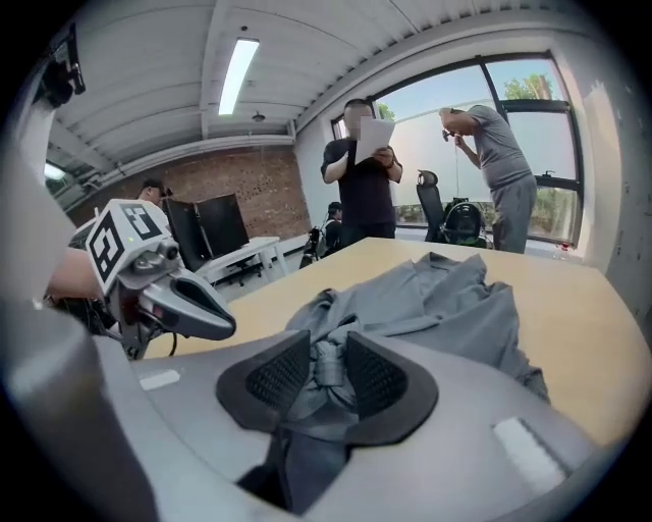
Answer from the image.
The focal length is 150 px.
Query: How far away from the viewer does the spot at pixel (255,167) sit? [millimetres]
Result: About 2649 millimetres
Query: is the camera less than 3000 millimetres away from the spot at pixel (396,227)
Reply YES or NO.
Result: YES
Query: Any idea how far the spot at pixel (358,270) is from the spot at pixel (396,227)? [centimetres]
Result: About 215.1 centimetres
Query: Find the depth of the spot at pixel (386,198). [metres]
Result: About 0.913 metres
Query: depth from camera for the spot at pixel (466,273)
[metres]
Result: About 0.257 metres
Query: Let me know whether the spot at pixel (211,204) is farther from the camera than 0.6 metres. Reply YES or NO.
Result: YES
